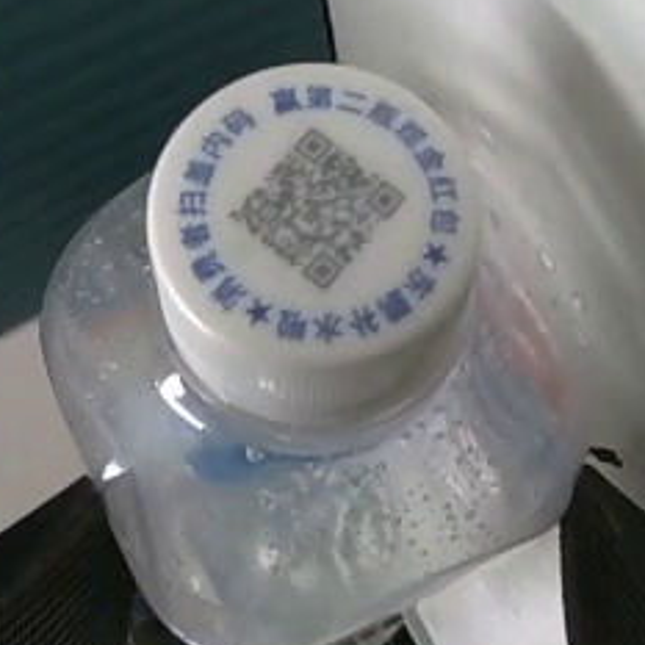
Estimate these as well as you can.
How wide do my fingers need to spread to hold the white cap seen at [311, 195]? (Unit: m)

Something like 0.029 m.

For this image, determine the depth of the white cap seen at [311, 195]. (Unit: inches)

I'd estimate 3.8 in.

